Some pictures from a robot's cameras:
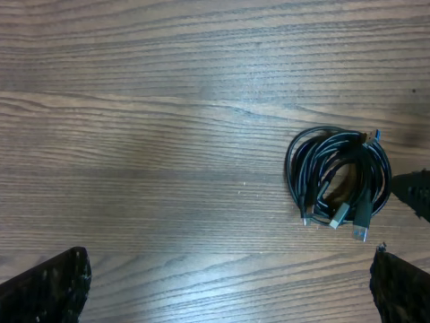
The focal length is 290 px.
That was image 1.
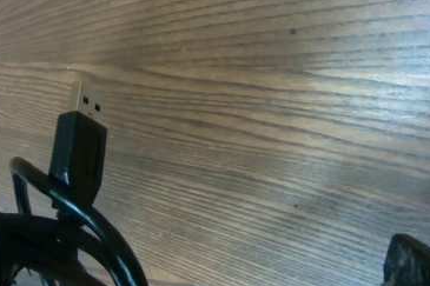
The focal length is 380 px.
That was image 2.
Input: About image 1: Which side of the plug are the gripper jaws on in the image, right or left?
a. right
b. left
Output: b.
